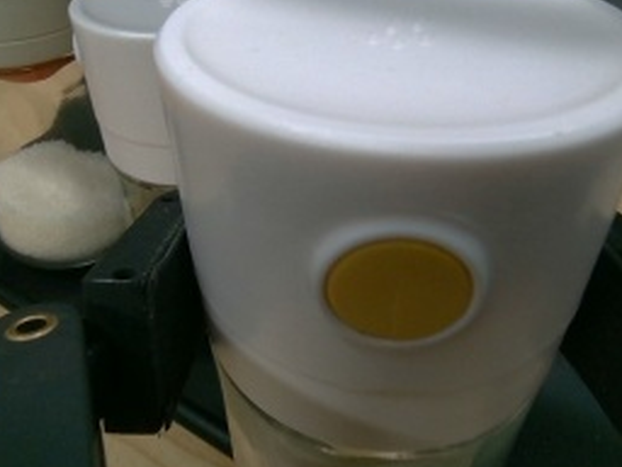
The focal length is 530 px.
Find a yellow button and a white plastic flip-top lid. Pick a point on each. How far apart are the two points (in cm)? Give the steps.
Yellow button: at (397, 283), depth ≈ 4.7 cm
White plastic flip-top lid: at (389, 47), depth ≈ 5.3 cm
Offset in the image plane ≈ 2.2 cm
Depth offset = 5.3 - 4.7 = 0.6 cm
Distance = √(offset in the image plane² + depth offset²) = √(2.2² + 0.6²) = 2.3 cm
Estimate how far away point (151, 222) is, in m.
0.080
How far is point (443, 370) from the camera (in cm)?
5.5
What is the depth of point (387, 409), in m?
0.059
